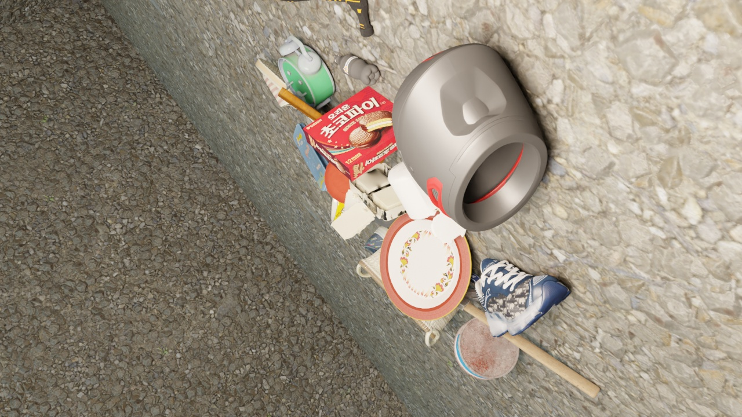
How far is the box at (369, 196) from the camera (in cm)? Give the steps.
Edges: (331, 210), (405, 210)
Actual size ≈ 15.3 cm
Size in pixels = 405 - 331 = 74 px
Focal length ≈ 530 px
Distance = focal length × actual size / size in pixels = 530 × 15.3 / 74 = 109.6 cm
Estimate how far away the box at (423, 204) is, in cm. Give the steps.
Edges: (389, 170), (453, 240)
Actual size ≈ 17.7 cm
Size in pixels = √((453 - 389)² + (240 - 170)²) = 95 px
Distance = focal length × actual size / size in pixels = 530 × 17.7 / 95 = 98.7 cm
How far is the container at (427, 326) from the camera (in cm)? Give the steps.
Edges: (357, 263), (446, 326)
Actual size ≈ 25.1 cm
Size in pixels = √((446 - 357)² + (326 - 263)²) = 109 px
Distance = focal length × actual size / size in pixels = 530 × 25.1 / 109 = 122.0 cm
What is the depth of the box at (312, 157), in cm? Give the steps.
Edges: (294, 131), (326, 188)
Actual size ≈ 17.1 cm
Size in pixels = √((326 - 294)² + (188 - 131)²) = 65 px
Distance = focal length × actual size / size in pixels = 530 × 17.1 / 65 = 139.4 cm
